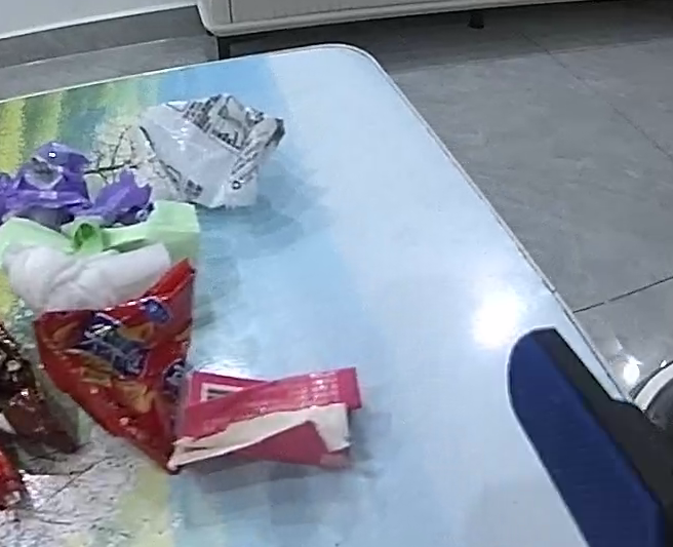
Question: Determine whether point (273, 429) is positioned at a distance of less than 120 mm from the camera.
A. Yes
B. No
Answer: B. No

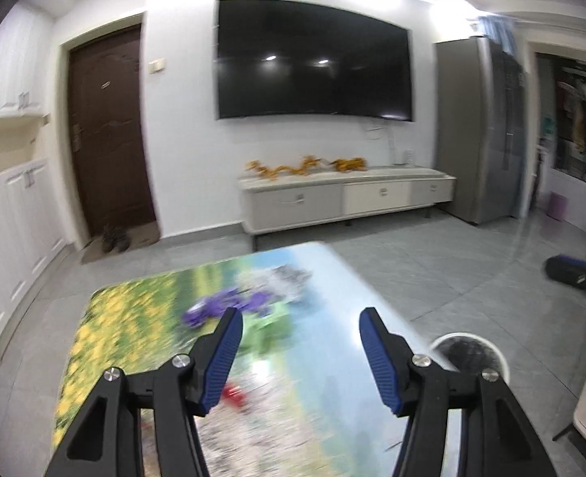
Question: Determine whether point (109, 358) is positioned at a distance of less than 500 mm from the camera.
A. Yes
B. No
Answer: A. Yes

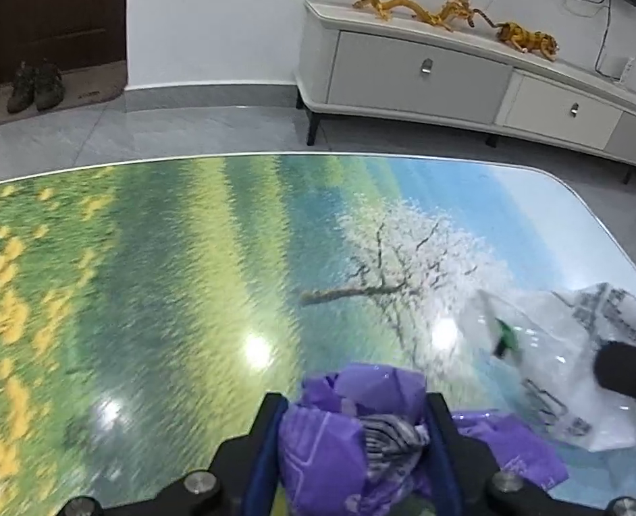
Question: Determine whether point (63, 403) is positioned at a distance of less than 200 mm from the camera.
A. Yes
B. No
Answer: A. Yes

